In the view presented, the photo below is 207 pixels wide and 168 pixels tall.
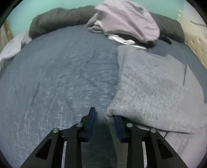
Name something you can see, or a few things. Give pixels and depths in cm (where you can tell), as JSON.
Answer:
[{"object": "dark rolled duvet", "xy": [58, 18]}, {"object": "blue patterned bedspread", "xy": [61, 80], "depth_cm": 18.1}, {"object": "grey knitted sweater", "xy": [153, 88], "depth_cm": 15.5}]

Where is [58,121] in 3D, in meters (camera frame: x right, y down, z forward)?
(-0.085, 0.070, 0.121)

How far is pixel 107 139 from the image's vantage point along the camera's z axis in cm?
11.1

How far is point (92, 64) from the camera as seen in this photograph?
0.21 metres

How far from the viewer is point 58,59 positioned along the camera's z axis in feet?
0.78

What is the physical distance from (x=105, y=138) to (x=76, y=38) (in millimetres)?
425

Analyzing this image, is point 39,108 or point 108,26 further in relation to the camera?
point 108,26

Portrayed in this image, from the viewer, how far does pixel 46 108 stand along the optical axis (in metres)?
0.13

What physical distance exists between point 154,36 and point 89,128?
0.44 m

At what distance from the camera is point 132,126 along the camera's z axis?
72 mm

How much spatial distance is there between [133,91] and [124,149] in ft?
0.34

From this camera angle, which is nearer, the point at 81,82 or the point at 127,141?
the point at 127,141

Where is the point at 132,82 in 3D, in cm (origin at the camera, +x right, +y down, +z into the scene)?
(5.7, -0.2, 15.1)

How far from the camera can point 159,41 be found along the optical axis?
0.43m

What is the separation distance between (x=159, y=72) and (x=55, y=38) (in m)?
0.54

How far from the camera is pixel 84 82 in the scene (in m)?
0.18

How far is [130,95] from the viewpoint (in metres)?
0.14

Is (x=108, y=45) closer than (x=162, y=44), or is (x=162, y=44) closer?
(x=108, y=45)
